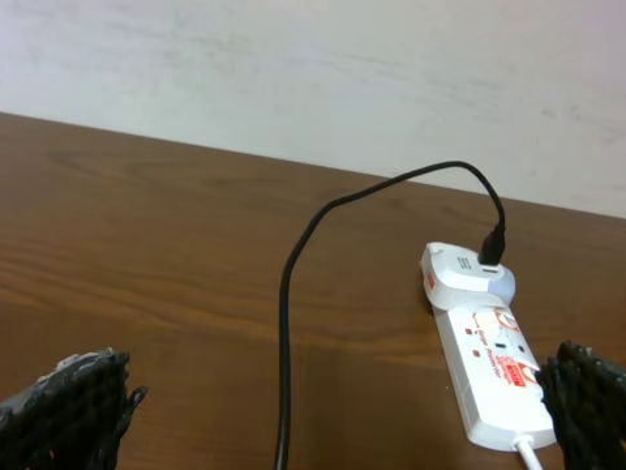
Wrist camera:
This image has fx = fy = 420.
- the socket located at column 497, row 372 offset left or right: right: 118 millimeters
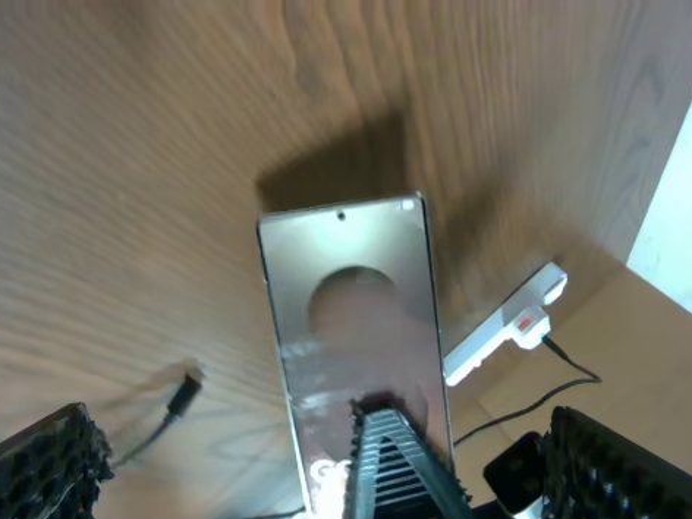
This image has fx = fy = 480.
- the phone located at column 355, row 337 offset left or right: right: 9 millimeters
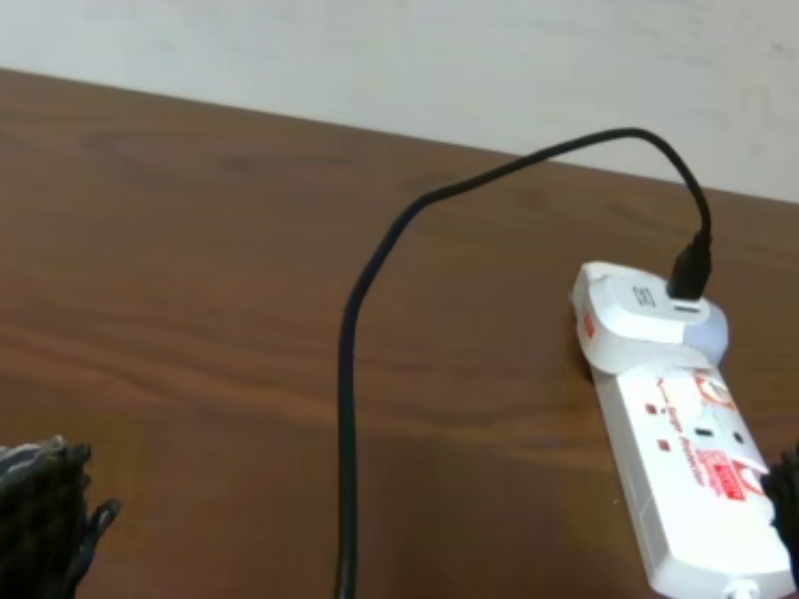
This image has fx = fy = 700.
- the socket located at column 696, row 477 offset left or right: right: 117 millimeters
